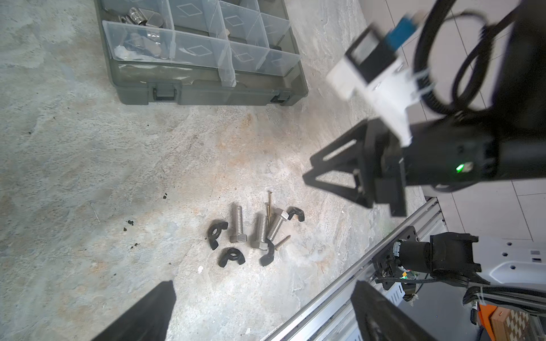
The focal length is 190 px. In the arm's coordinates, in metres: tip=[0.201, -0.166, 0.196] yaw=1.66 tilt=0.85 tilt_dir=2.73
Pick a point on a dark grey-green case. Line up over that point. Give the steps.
Dark grey-green case: at (206, 94)
Spot straight below the gripper: (192, 257)
Error right in the picture ≈ -0.006 m (measured in the arm's xy plane; from this camera angle, the point appears right of the landing spot)
Error up in the picture ≈ 0.205 m
Picture right, in the arm's axes = (cos(yaw), sin(yaw)) = (cos(1.66), sin(1.66)) = (-0.089, 0.996)
Picture up, in the arm's axes = (-sin(yaw), cos(yaw)) = (-0.996, -0.089)
Move = error right × picture right + error up × picture up = -0.006 × (-0.089, 0.996) + 0.205 × (-0.996, -0.089) = (-0.204, -0.024) m
New position = tip + move = (0.201, -0.166) + (-0.204, -0.024) = (-0.003, -0.190) m
Distance to move = √((-0.204)² + (-0.024)²) = 0.205 m
Lined up to begin with (within 0.02 m)? 0.205 ≥ 0.02, so no
